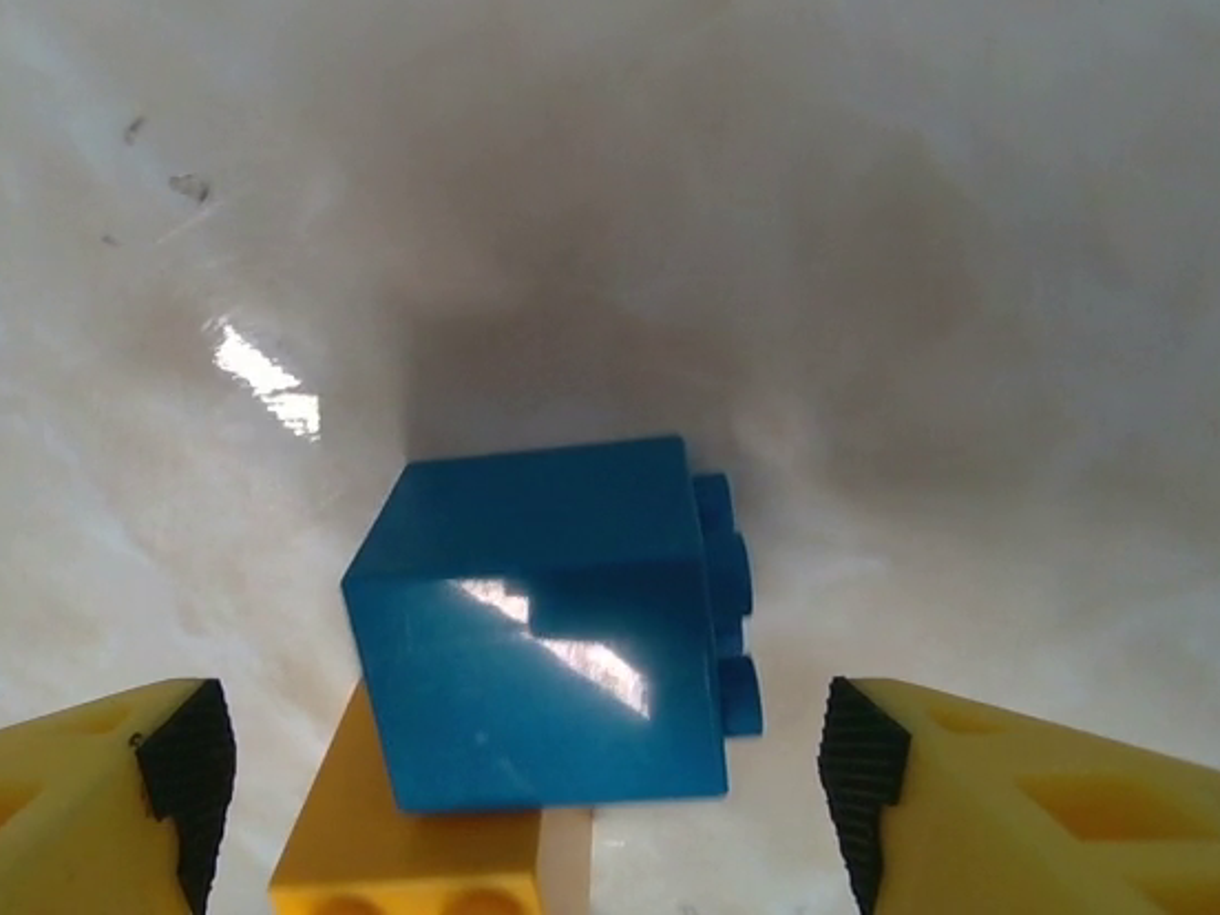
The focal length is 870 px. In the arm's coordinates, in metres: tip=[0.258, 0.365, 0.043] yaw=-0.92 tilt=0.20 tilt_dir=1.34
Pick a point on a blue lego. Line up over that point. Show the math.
Blue lego: at (551, 604)
Spot straight below the gripper: (531, 715)
Gap right in the image ≈ 0.003 m
Gap up in the image ≈ 0.014 m
Image right, in the arm's axes = (cos(yaw), sin(yaw)) = (cos(-0.92), sin(-0.92)) = (0.606, -0.796)
Image up, in the arm's axes = (-sin(yaw), cos(yaw)) = (0.796, 0.606)
Move = gap right × image right + gap up × image up = 0.003 × (0.606, -0.796) + 0.014 × (0.796, 0.606) = (0.013, 0.006) m
Target = tip + move = (0.258, 0.365) + (0.013, 0.006) = (0.271, 0.371) m
Distance to move = √(0.013² + 0.006²) = 0.014 m
Lined up to begin with (within 0.02 m)? 0.014 < 0.02, so yes
